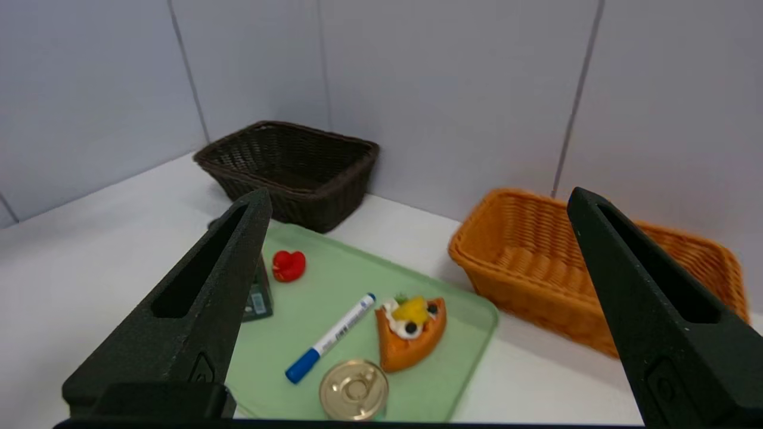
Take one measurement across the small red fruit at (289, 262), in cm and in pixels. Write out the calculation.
Physical size ≈ 4.2 cm
Opposite edges: (289, 251), (289, 282)
Size in the image = 282 − 251 = 31 px
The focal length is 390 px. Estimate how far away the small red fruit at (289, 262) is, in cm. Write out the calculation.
Distance = focal length × physical size / size in the image = 390 × 4.2 / 31 = 52.8 cm
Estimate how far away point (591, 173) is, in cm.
50.6
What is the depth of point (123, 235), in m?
0.635
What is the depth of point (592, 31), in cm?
42.7
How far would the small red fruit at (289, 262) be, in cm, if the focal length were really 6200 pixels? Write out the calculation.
Distance = focal length × physical size / size in the image = 6200 × 4.2 / 31 = 840.0 cm
